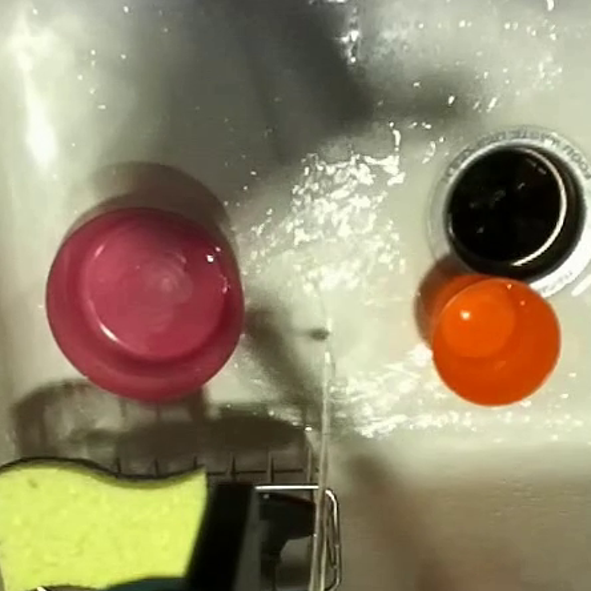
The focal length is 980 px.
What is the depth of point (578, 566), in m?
0.58
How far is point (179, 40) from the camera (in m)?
0.58
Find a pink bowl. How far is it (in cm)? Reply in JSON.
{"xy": [144, 282], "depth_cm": 61.1}
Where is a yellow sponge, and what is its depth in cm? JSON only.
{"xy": [96, 529], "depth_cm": 51.3}
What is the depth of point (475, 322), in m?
0.60
